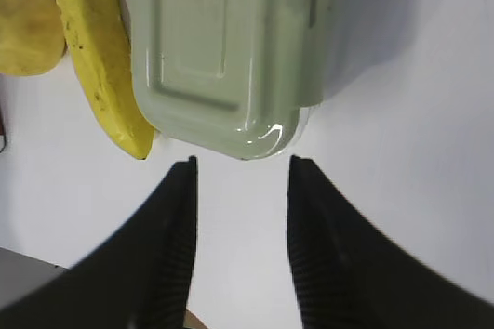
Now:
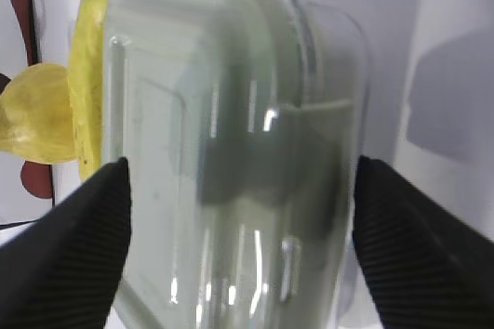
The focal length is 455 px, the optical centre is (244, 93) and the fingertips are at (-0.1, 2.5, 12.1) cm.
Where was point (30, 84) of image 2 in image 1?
out of view
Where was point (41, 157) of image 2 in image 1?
[18, 66]
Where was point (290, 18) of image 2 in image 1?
out of view
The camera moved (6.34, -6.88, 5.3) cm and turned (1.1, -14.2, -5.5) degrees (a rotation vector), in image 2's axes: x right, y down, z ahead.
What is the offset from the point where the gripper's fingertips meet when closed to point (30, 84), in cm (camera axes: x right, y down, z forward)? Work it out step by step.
In image 1: out of view, so can't triangulate
Estimated depth ~ 30.4 cm
Right of the camera ~ -14.1 cm
Down from the camera ~ -0.6 cm
Offset = (right, down, depth) - fingertips = (-14.1, -0.6, 30.4) - (-0.1, 2.5, 12.1) = (-14.0, -3.1, 18.3) cm
Between the fingers? no
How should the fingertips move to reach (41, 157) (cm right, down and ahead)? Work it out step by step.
In image 1: (18, 66)
Lens distortion: small
Corrected for the turn = (18, 66) rotated by (-1.1, 14.2, 5.5) degrees = (148, 62)
Disparity in x = 148 - 41 = 107 px
Pixels from centre = 148 - 244 = -96 px
Depth = (focal length * move right - pixels from centre * move ahead) / disparity = (455 * 6.34 - (-96) * 5.3) / 107 = (2884.7 - (-508.8)) / 107 = 3393.5 / 107 = 31.7 cm
Right of the camera ~ -14.0 cm
Down from the camera ~ 4.4 cm
Offset = (right, down, depth) - fingertips = (-14.0, 4.4, 31.7) - (-0.1, 2.5, 12.1) = (-13.9, 1.9, 19.6) cm
Between the fingers? no
